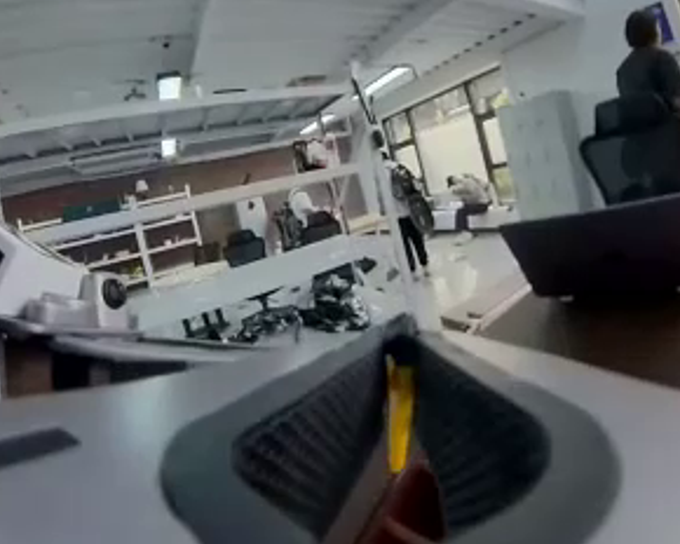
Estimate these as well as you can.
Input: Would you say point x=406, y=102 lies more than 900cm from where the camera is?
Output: No
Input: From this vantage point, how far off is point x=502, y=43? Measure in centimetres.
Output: Approximately 346.9cm
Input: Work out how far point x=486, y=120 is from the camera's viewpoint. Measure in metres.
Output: Approximately 4.477m
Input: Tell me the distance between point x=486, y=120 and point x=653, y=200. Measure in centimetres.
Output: Approximately 496.0cm
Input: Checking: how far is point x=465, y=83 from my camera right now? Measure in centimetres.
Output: Approximately 436.5cm
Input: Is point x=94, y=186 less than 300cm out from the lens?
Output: No
